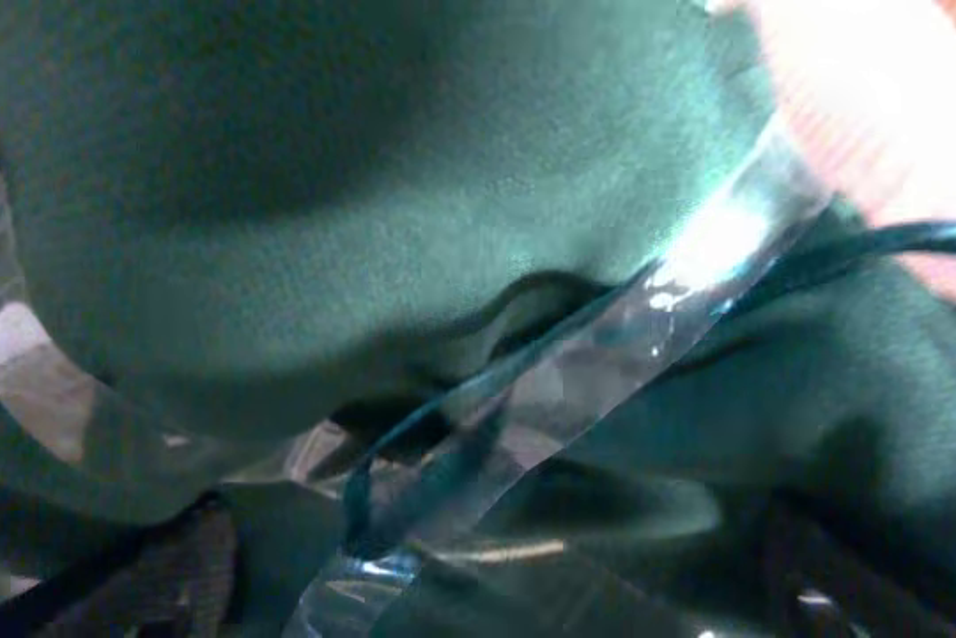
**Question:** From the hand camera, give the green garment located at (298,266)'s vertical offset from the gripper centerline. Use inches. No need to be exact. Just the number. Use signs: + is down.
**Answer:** -2

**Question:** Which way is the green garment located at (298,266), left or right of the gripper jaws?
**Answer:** left

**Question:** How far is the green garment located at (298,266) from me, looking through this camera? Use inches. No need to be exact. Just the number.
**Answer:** 3

